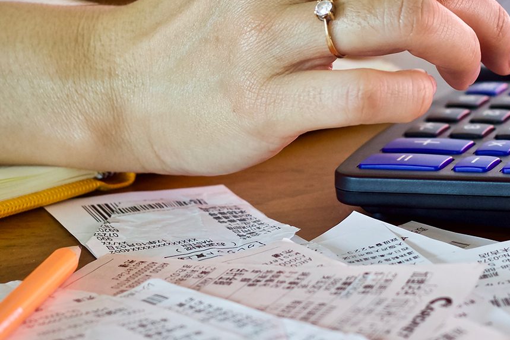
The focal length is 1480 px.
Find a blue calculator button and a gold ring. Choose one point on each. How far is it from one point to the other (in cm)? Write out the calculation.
Blue calculator button: at (405, 162), depth ≈ 46.6 cm
Gold ring: at (326, 17), depth ≈ 46.3 cm
Offset across the image ≈ 5.2 cm
Depth offset = 46.6 - 46.3 = 0.3 cm
Distance = √(offset across the image² + depth offset²) = √(5.2² + 0.3²) = 5.2 cm
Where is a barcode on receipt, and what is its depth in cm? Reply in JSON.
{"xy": [120, 207], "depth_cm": 49.3}
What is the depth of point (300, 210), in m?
0.485
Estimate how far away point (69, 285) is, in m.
0.426
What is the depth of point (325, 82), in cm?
46.3
